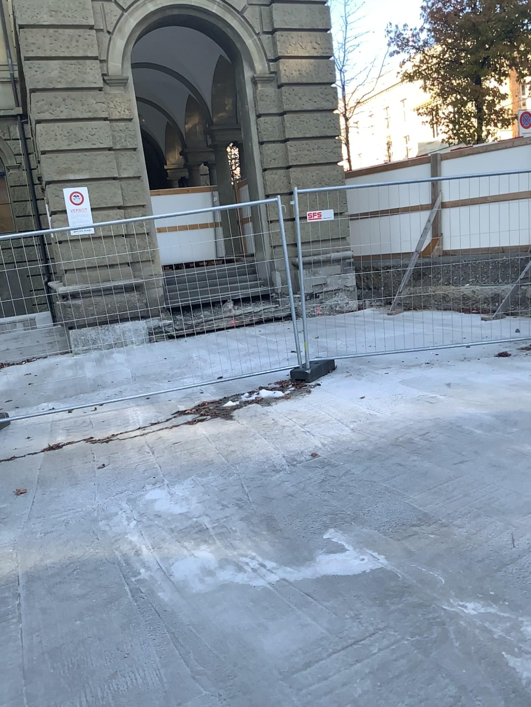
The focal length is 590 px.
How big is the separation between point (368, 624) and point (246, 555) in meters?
0.81

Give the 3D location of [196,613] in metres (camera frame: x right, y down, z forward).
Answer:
(-0.29, 1.15, 2.53)

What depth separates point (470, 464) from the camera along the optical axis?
142 inches

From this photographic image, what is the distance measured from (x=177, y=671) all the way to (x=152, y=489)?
1.83 meters

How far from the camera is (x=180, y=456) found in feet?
14.9

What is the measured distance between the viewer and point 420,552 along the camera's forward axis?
2740 mm

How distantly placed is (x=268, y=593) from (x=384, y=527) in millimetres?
749

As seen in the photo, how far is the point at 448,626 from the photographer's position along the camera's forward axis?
87.4 inches

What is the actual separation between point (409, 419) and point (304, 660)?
263 cm

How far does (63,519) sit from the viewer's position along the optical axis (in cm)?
368

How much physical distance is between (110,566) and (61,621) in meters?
0.43

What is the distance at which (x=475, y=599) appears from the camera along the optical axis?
7.72 ft

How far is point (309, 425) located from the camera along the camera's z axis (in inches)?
188

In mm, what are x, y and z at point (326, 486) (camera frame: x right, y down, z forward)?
(383, 868, 3627)

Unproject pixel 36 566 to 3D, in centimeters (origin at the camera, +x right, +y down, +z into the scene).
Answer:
(-122, 118, 315)

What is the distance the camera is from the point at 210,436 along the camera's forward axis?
4.93 metres

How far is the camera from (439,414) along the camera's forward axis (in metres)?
4.56
